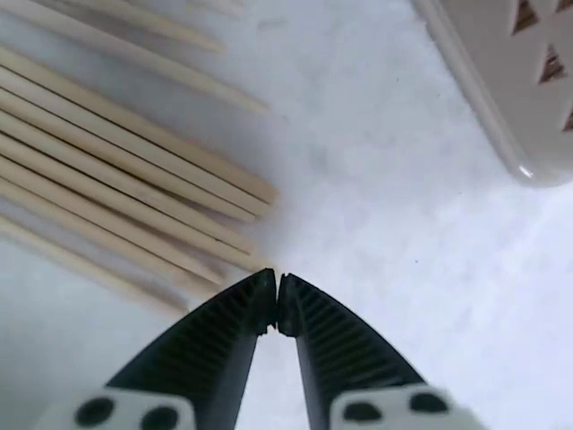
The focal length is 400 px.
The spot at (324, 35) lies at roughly 5.3in from the camera.
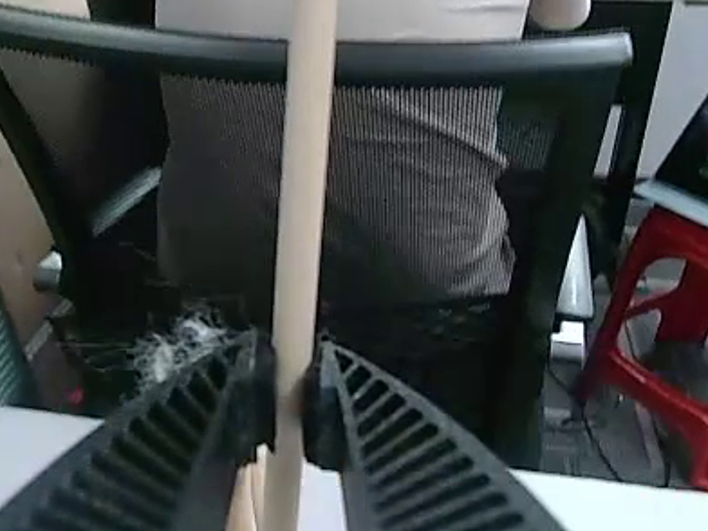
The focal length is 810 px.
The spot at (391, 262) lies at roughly 26.3in from the camera.
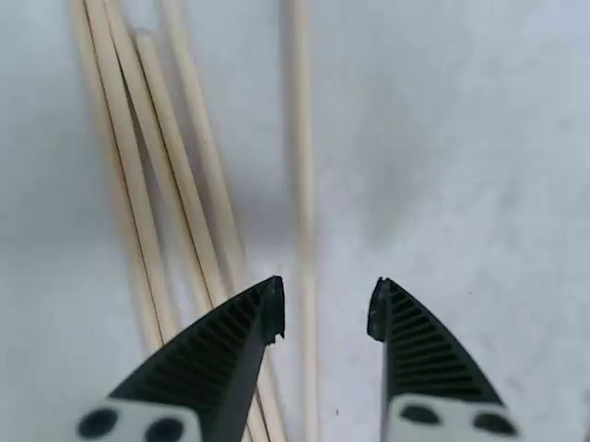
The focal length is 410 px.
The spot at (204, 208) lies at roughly 5.5in from the camera.
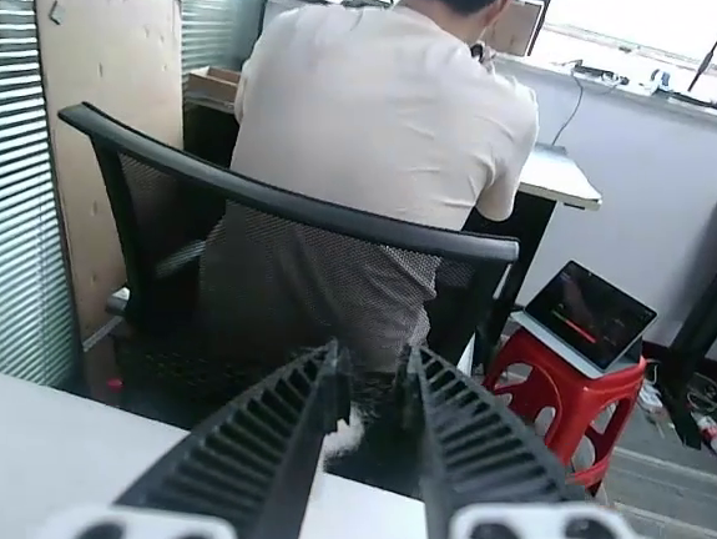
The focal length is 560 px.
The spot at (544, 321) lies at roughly 53.3in from the camera.
